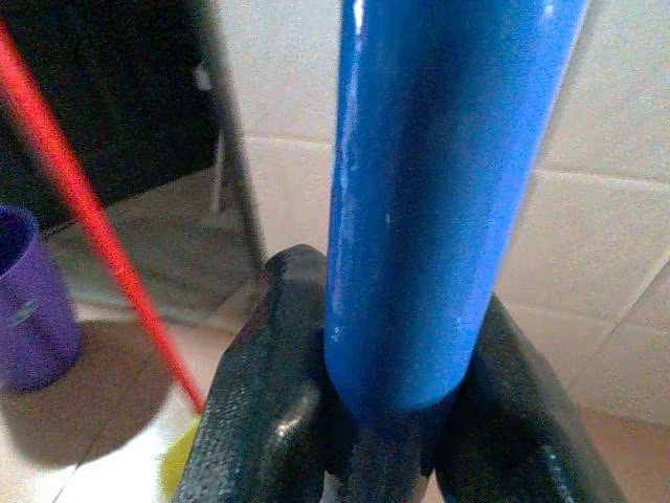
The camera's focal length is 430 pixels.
Is the spot at pixel (530, 274) or the spot at pixel (310, 316) the nearer one?
the spot at pixel (310, 316)
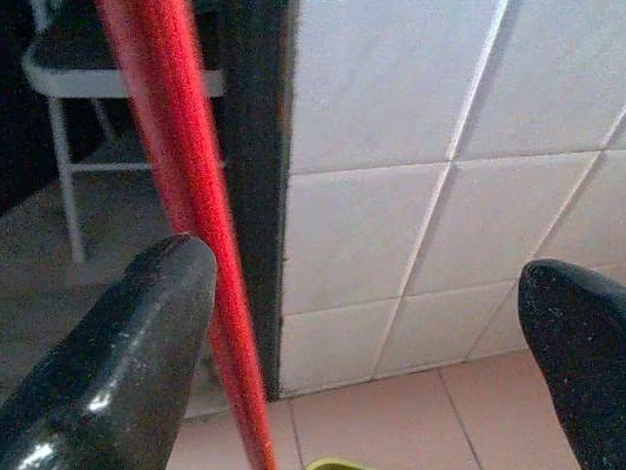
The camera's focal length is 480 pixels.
Is the spot at pixel (425, 155) or the spot at pixel (377, 269) the nearer one?
the spot at pixel (425, 155)
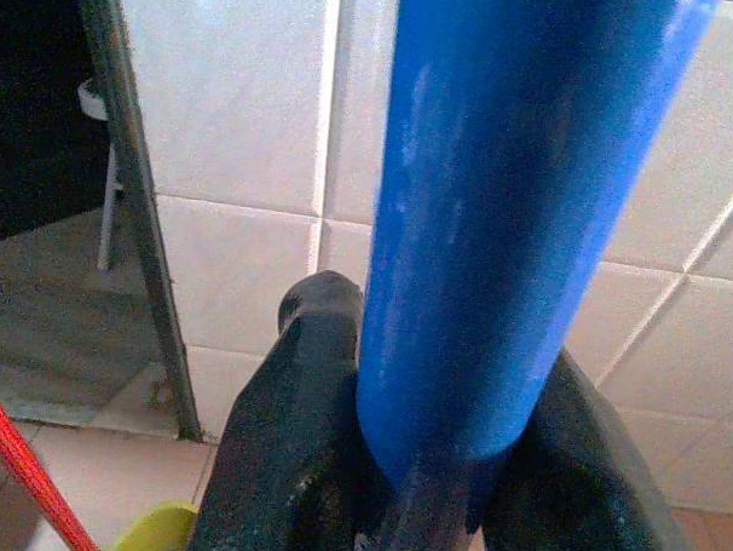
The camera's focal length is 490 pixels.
Is the spot at pixel (269, 202) or the spot at pixel (359, 27) the nearer one?
the spot at pixel (359, 27)
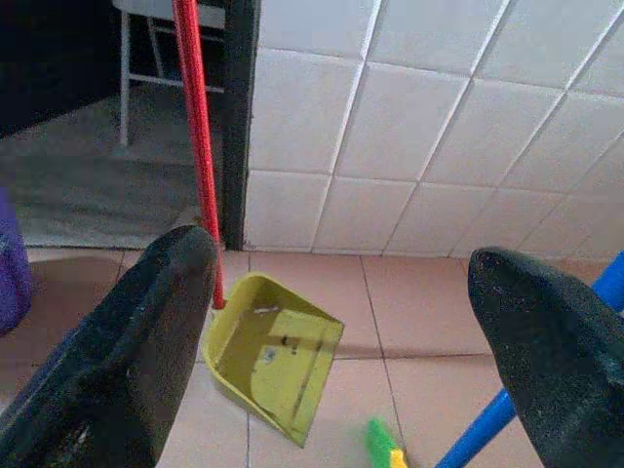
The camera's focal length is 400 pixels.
Is the spot at pixel (530, 61) or the spot at pixel (306, 175) the nearer one?
the spot at pixel (530, 61)
